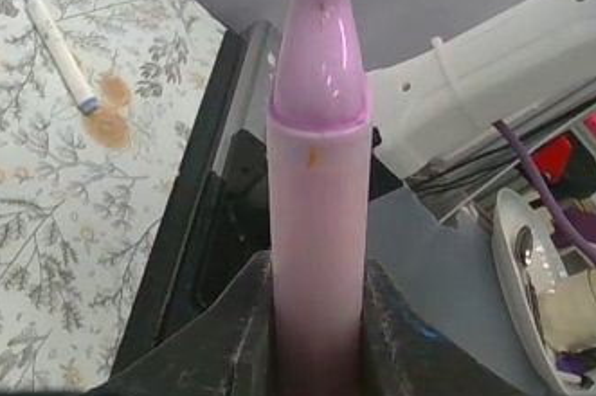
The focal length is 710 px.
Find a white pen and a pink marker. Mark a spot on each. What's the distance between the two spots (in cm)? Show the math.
White pen: at (53, 36), depth ≈ 50.6 cm
Pink marker: at (321, 103), depth ≈ 9.0 cm
Difference across the image ≈ 21.7 cm
Depth difference = 50.6 − 9.0 = 41.6 cm
Total distance = √(difference across the image² + depth difference²) = √(21.7² + 41.6²) = 46.9 cm
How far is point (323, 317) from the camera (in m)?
0.111
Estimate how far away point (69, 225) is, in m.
0.440
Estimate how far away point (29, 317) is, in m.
0.388
